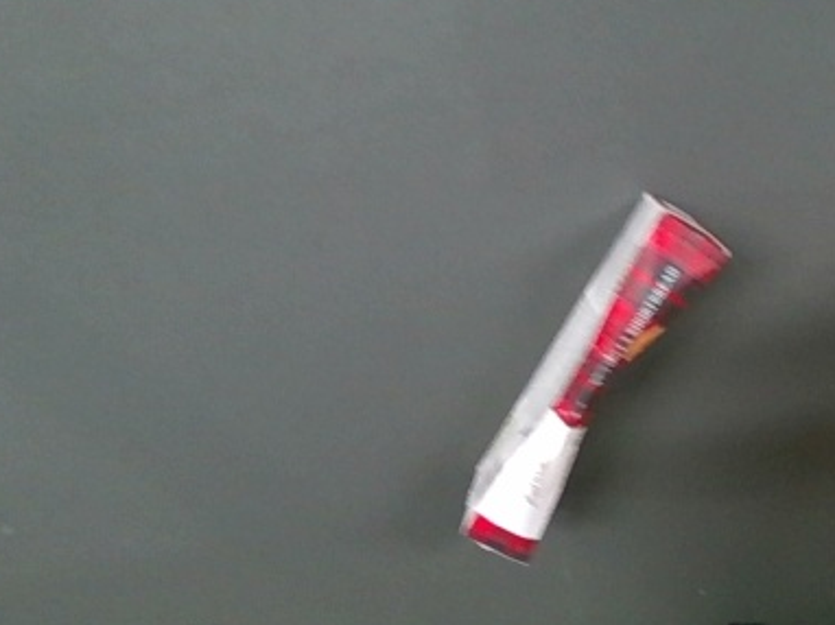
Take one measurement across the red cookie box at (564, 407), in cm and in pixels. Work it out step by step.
Physical span ≈ 21.0 cm
Endpoints: (476, 540), (692, 216)
Span in pixels = √((692 - 476)² + (540 - 216)²) = 389 px
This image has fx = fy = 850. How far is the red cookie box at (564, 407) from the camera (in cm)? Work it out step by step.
Depth = focal length × physical span / span in pixels = 850 × 21.0 / 389 = 45.9 cm
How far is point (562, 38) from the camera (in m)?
0.494
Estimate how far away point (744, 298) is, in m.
0.539
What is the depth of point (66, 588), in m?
0.604
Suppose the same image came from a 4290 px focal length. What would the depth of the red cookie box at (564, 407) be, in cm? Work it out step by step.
Depth = focal length × physical span / span in pixels = 4290 × 21.0 / 389 = 231.6 cm
